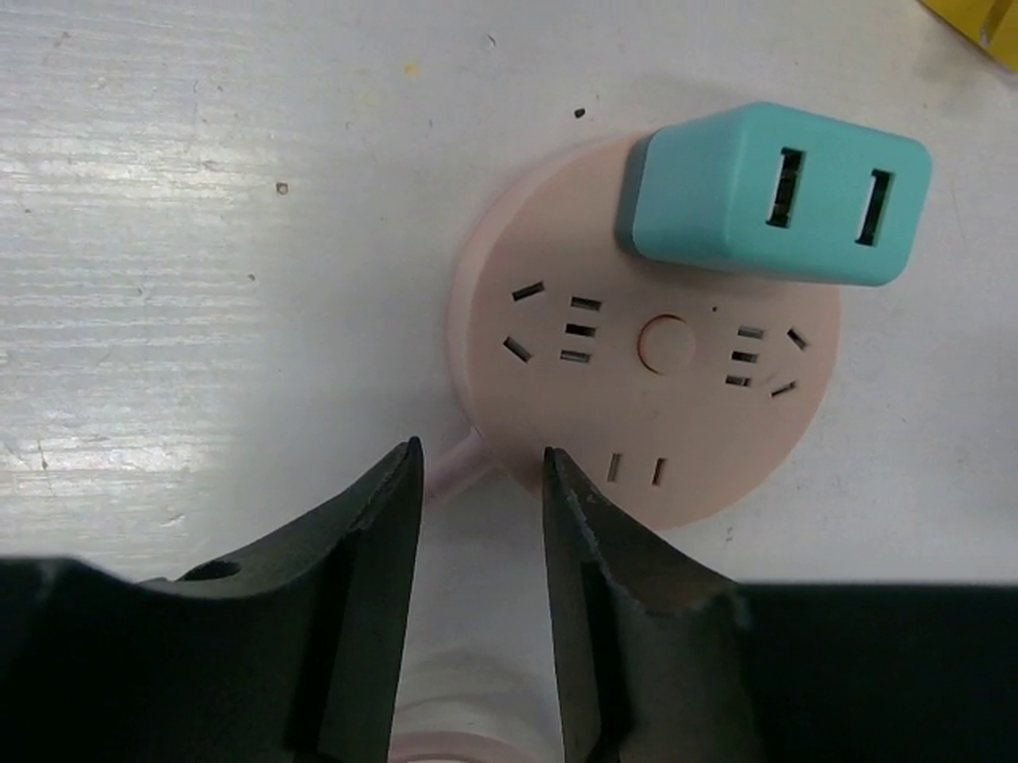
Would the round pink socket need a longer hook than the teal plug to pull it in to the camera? yes
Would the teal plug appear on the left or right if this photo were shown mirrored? left
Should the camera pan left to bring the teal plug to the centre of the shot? no
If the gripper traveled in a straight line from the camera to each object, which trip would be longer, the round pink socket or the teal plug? the round pink socket
